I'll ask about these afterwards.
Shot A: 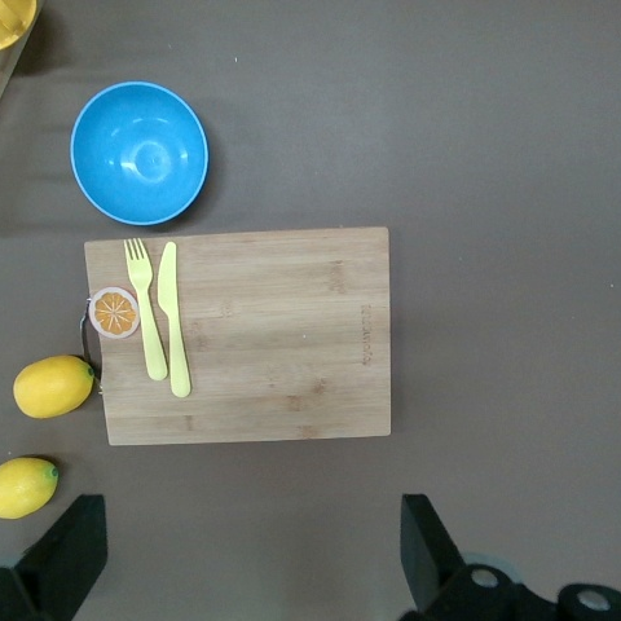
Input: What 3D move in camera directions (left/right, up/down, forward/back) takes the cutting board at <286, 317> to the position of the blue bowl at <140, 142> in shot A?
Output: left by 153 millimeters / up by 182 millimeters / back by 34 millimeters
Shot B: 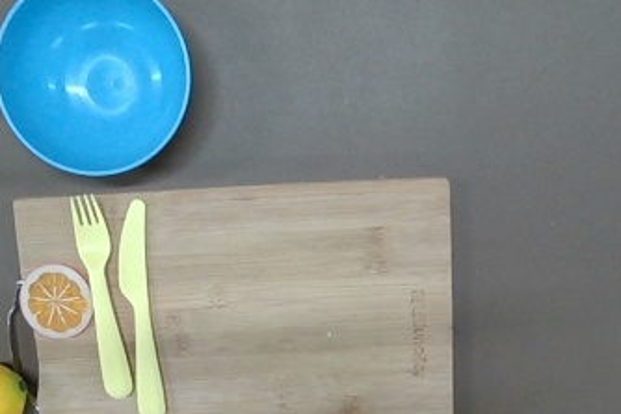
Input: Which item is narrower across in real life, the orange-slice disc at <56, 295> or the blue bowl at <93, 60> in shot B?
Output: the orange-slice disc
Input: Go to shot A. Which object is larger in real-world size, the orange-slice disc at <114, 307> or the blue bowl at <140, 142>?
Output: the blue bowl
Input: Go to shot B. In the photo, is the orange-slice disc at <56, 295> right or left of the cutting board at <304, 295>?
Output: left
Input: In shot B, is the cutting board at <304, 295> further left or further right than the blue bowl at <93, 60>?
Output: right
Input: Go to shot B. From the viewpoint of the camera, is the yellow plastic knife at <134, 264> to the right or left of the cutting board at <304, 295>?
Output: left
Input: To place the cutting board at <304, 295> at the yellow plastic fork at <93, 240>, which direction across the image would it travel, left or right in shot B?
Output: left
